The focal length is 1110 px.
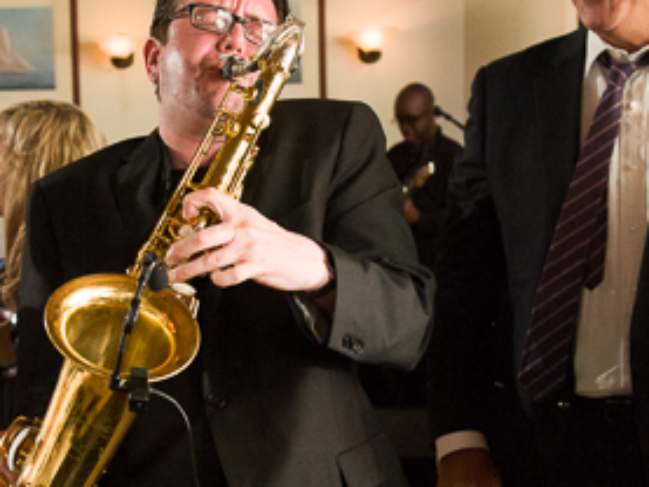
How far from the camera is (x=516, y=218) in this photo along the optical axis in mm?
2086

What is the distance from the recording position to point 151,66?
71.9 inches

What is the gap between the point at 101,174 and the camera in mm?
1752

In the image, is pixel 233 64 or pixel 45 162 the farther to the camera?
pixel 45 162

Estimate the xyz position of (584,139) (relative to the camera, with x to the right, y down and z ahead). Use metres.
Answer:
(0.46, -0.18, 2.10)

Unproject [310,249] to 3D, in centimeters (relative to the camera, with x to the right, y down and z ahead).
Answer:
(-2, 1, 145)

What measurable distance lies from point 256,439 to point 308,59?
20.4 ft

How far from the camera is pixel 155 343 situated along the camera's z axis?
4.90ft

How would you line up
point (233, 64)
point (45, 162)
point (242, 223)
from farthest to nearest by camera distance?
point (45, 162), point (233, 64), point (242, 223)

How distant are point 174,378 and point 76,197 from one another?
34cm

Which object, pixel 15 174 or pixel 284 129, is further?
pixel 15 174

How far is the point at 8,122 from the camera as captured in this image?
124 inches

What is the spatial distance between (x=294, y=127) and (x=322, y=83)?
19.8ft

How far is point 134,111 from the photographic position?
762 cm

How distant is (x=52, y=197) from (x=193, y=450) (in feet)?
1.59

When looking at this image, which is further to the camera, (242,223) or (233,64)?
(233,64)

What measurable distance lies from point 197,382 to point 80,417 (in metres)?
0.18

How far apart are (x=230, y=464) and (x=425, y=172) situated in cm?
485

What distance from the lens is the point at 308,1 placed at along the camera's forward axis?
24.9ft

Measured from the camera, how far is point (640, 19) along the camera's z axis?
6.73 feet

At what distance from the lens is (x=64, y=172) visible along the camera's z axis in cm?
178

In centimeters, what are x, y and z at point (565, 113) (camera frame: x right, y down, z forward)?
(43, -23, 213)

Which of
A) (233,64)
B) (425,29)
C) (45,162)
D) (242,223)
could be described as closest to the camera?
(242,223)
